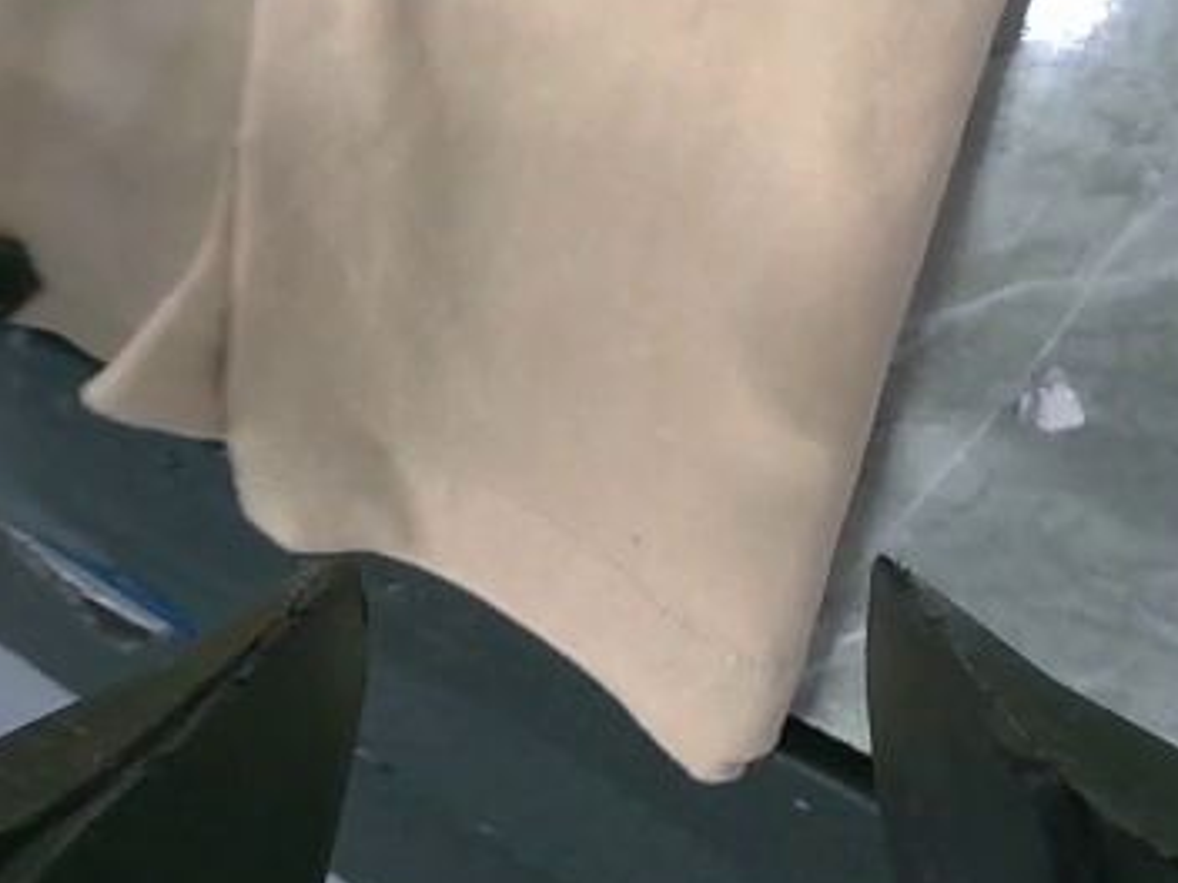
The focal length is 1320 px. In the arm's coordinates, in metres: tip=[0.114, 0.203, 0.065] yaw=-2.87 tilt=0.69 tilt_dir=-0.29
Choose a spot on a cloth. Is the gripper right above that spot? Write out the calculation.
Cloth: at (446, 41)
Spot straight below the gripper: (837, 412)
Error right in the picture ≈ -0.068 m
Error up in the picture ≈ 0.043 m
Picture right, in the arm's axes = (cos(yaw), sin(yaw)) = (cos(-2.87), sin(-2.87)) = (-0.963, -0.268)
Picture up, in the arm's axes = (-sin(yaw), cos(yaw)) = (0.268, -0.963)
Move = error right × picture right + error up × picture up = -0.068 × (-0.963, -0.268) + 0.043 × (0.268, -0.963) = (0.077, -0.023) m
Goal = tip + move = (0.114, 0.203) + (0.077, -0.023) = (0.191, 0.180) m
Distance to move = √(0.077² + (-0.023)²) = 0.080 m
Lined up (within 0.02 m)? 0.080 ≥ 0.02, so no
